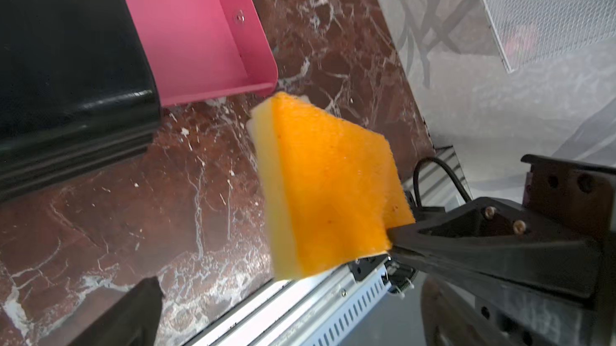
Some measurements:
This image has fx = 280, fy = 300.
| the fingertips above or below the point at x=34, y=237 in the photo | below |
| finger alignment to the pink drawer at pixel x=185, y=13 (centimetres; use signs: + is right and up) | [-10.7, +6.0] |
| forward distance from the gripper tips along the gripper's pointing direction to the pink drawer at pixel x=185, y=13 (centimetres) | 24.9 |
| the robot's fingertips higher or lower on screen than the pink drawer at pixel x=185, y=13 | lower |
